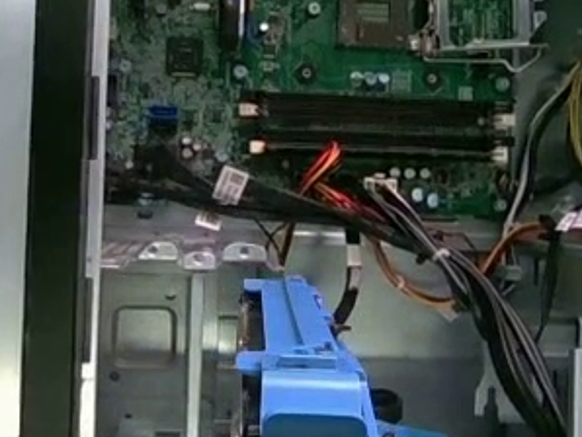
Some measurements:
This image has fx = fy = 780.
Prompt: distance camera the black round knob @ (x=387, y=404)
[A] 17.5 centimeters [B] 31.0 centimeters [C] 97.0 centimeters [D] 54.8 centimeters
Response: [B]

